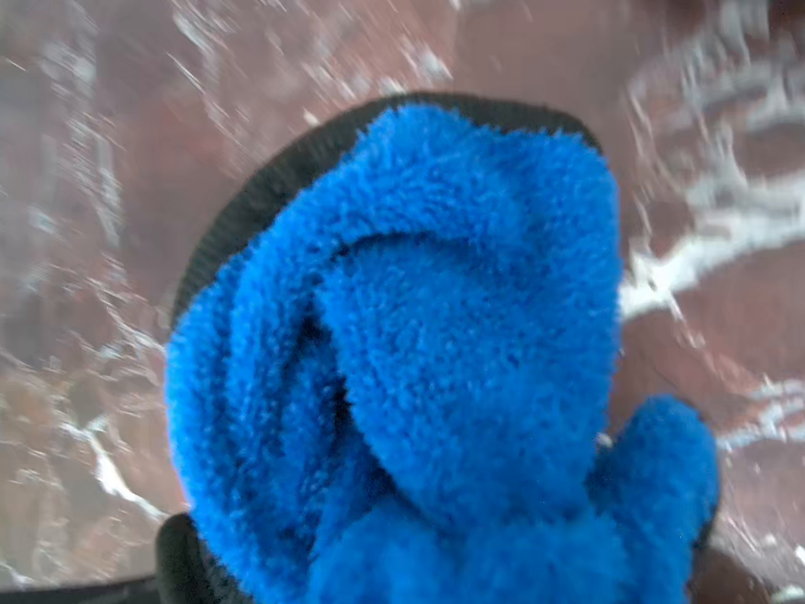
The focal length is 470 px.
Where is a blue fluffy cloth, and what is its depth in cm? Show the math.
Location: (358, 393)
Edges: (171, 422), (700, 422)
Apparent size = 700 - 171 = 529 px
Real size ≈ 8.1 cm
Depth = focal length · real size / apparent size = 470 · 8.1 / 529 = 7.2 cm
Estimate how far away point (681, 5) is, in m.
0.170
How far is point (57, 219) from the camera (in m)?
0.343
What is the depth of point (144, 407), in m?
0.311
